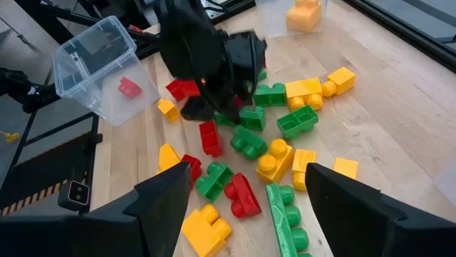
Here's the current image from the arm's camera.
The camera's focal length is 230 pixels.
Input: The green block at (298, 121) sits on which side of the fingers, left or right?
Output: Right
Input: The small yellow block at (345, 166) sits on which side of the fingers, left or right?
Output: Right
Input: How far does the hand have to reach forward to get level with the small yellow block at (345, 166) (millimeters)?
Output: Around 194 millimeters
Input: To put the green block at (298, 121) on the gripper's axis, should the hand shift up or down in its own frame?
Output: Down
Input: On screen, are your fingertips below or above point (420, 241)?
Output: Above
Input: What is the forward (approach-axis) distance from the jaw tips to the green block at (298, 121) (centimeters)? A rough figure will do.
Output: Around 27 centimeters
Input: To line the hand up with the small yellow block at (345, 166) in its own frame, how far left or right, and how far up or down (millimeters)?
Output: 157 millimeters to the right and 109 millimeters down
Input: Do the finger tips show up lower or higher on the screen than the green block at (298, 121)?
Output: Lower
